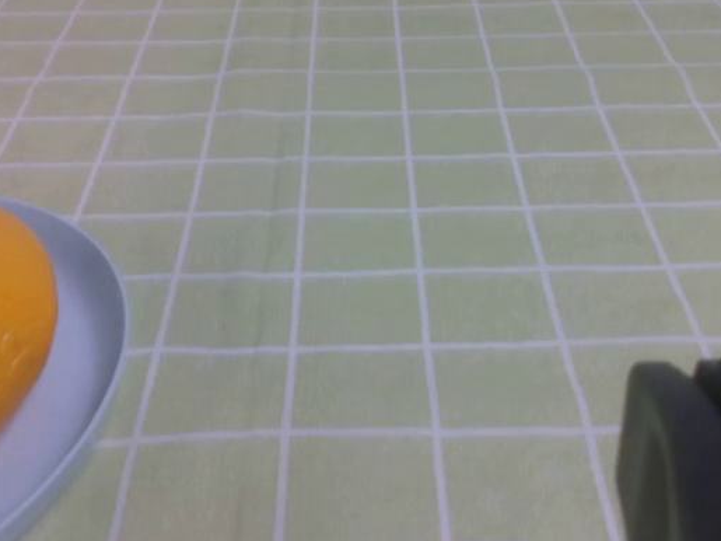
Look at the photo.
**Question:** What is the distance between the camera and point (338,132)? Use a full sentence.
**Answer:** Point (338,132) sits 42.7 centimetres from the camera.

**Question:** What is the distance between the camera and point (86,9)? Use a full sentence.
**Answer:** Point (86,9) sits 54.1 centimetres from the camera.

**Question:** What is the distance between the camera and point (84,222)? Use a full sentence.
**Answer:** Point (84,222) sits 37.3 centimetres from the camera.

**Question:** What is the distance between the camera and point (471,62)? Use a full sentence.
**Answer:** Point (471,62) sits 48.4 centimetres from the camera.

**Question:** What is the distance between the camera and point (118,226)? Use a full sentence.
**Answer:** Point (118,226) sits 37.0 centimetres from the camera.

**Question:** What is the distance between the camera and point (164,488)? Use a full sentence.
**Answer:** Point (164,488) sits 26.7 centimetres from the camera.

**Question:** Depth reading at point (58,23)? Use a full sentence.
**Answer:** Relative to the camera, point (58,23) sits at a depth of 52.7 centimetres.

